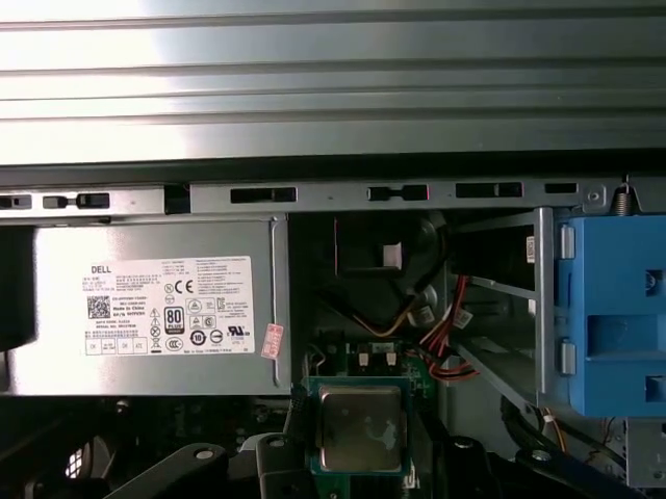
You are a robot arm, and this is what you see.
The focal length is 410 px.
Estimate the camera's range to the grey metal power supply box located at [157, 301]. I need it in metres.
Roughly 0.181 m.

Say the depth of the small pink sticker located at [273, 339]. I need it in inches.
Roughly 7.1 in.

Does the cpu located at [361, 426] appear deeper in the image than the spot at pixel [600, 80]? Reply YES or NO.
NO.

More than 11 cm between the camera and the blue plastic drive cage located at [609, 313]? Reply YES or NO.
YES.

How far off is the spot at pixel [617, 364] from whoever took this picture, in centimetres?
Roughly 16.4 cm.

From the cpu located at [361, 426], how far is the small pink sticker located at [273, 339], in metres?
Roughly 0.054 m.

